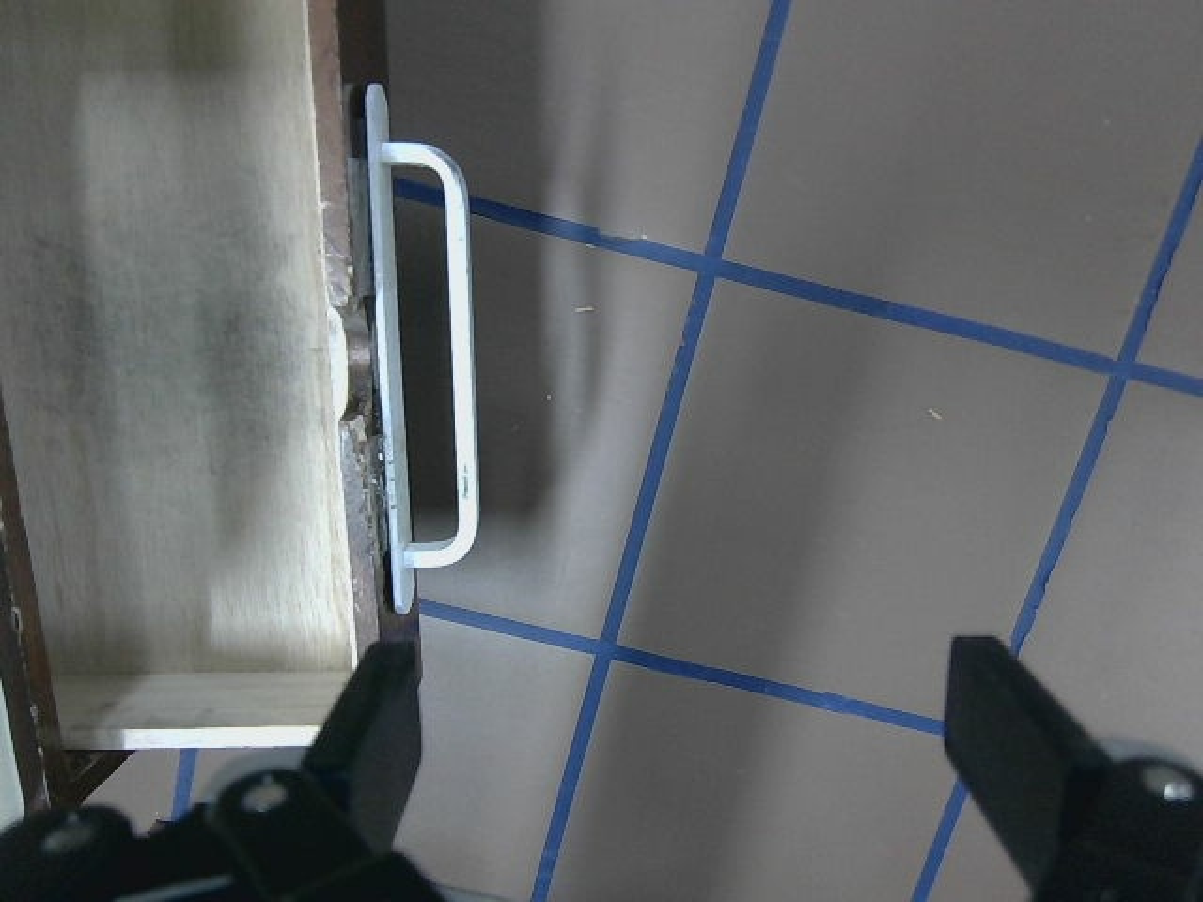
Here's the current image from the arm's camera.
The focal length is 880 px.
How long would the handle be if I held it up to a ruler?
16.2 centimetres.
